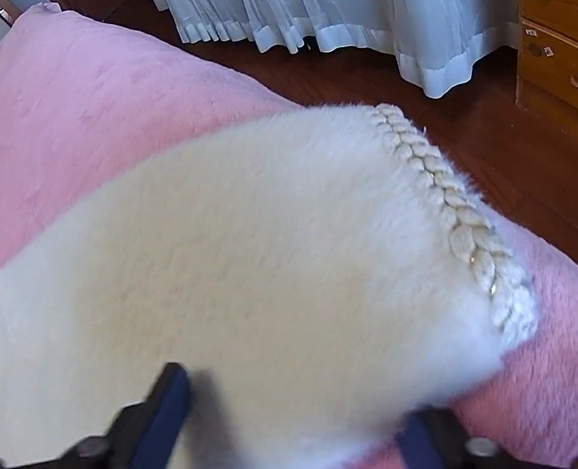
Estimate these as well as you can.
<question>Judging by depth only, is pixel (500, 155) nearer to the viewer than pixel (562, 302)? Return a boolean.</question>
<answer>False</answer>
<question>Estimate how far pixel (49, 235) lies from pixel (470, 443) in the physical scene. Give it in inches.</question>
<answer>About 9.2 inches, straight-line.</answer>
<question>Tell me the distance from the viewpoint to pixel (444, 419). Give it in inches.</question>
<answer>Around 3.2 inches.</answer>
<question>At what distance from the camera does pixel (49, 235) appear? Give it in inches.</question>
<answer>Around 8.0 inches.</answer>
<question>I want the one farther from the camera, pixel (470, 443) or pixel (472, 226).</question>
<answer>That would be pixel (472, 226).</answer>
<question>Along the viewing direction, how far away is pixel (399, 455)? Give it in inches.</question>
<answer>3.5 inches from the camera.</answer>
